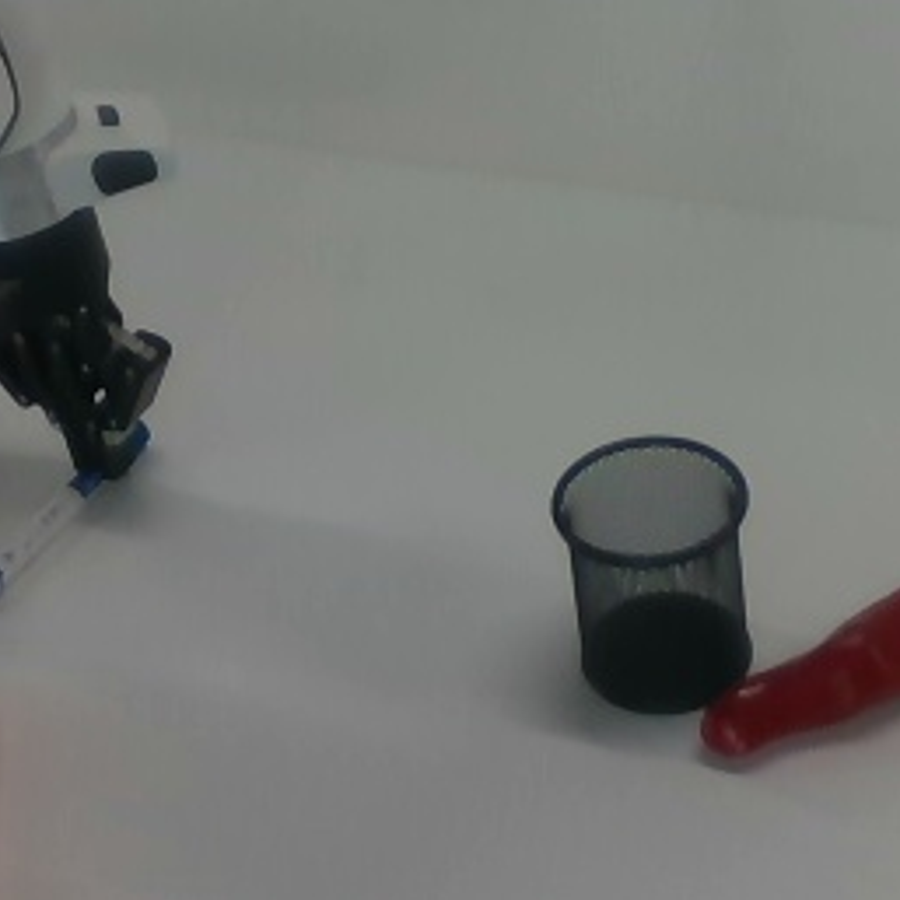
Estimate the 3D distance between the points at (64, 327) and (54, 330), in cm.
0.9
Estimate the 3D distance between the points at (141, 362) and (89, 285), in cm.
4.9
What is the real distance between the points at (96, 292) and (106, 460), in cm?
11.5
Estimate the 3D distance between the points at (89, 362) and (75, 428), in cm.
6.9
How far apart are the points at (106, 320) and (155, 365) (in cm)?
3.5
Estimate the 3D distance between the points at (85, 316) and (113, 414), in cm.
6.4
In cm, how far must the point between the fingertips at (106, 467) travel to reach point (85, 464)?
1.2
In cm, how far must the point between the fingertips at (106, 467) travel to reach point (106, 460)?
2.4
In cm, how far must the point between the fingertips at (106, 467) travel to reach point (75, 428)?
3.2
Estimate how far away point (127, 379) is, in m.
1.120
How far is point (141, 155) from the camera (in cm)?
107.0
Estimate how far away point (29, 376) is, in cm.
115.6
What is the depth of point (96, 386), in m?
1.148
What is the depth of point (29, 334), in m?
1.139
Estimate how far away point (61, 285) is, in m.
1.092
